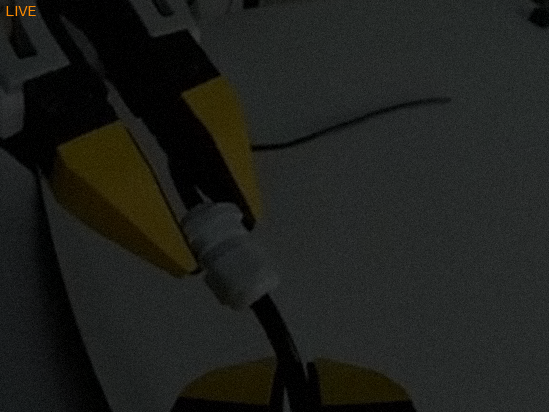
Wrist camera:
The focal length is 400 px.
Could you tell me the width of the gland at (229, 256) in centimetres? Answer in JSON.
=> {"value_cm": 1.8}
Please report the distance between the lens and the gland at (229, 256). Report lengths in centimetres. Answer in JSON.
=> {"value_cm": 11.0}
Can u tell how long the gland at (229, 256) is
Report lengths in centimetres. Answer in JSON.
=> {"value_cm": 3.2}
